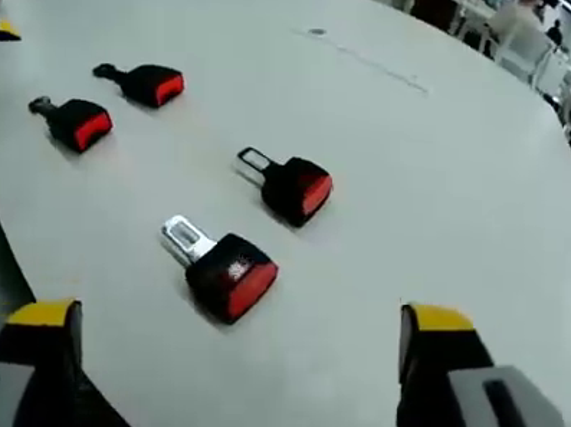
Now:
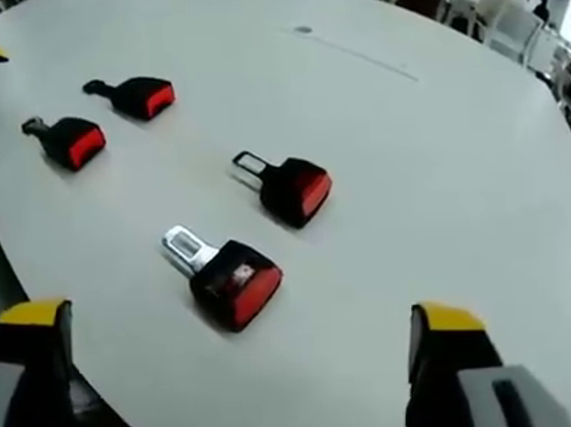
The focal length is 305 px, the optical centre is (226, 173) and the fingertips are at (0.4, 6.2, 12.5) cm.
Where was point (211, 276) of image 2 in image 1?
[207, 267]
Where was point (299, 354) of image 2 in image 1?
[291, 349]
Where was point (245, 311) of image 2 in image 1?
[239, 304]
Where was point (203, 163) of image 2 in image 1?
[208, 155]
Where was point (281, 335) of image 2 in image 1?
[274, 330]
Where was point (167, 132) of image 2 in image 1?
[174, 122]
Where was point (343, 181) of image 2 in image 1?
[343, 183]
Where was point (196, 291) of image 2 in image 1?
[192, 281]
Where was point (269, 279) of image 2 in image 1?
[265, 274]
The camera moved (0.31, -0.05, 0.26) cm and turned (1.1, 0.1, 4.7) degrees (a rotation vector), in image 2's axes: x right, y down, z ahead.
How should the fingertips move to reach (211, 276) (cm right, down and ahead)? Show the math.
Same point in image 1: (207, 267)
Lens distortion: small
Corrected for the turn = (207, 267) rotated by (-1.1, -0.1, -4.7) degrees = (214, 275)
Parallax in x = 214 - 211 = 3 px, too small to triangulate
Estimated depth ≈ 18.4 cm
Right of the camera ≈ -1.0 cm
Down from the camera ≈ 6.4 cm
From the fingertips = (right, down, depth) - fingertips = (-1.0, 6.4, 18.4) - (0.4, 6.2, 12.5) = (-1.4, 0.2, 5.9) cm
Would the fingertips close on that exact spot? no
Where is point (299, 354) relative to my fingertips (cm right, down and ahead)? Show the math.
Same point in image 1: (291, 349)
Lens distortion: too large to triangulate
Estimated depth ≈ 17.0 cm
Right of the camera ≈ 4.8 cm
Down from the camera ≈ 11.8 cm
From the fingertips = (right, down, depth) - fingertips = (4.8, 11.8, 17.0) - (0.4, 6.2, 12.5) = (4.4, 5.6, 4.5) cm
Would the fingertips close on that exact spot? no
